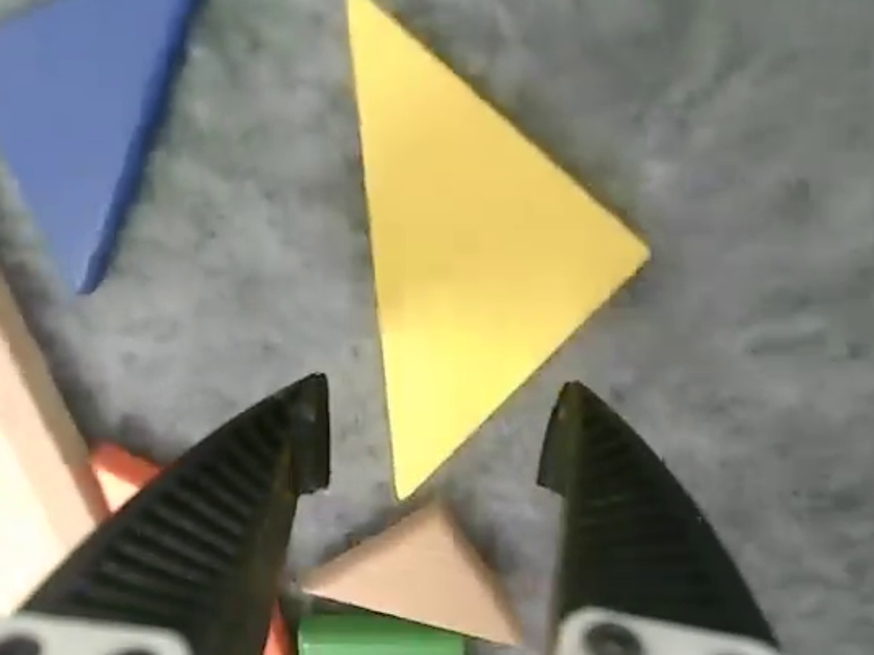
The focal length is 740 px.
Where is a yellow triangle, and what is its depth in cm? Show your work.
Pixel: (473, 251)
Opposite edges: (371, 243), (619, 218)
Apparent span = √((619 - 371)² + (243 - 218)²) = 249 px
Physical span ≈ 4.4 cm
Depth = focal length · physical span / apparent span = 740 · 4.4 / 249 = 13.1 cm
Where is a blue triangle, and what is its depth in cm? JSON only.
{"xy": [83, 77], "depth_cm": 12.9}
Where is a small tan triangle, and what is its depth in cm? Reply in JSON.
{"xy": [416, 566], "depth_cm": 15.3}
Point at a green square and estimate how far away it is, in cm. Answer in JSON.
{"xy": [375, 649], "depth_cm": 15.9}
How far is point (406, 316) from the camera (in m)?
0.14
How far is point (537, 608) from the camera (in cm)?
16.3
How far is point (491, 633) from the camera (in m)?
0.16
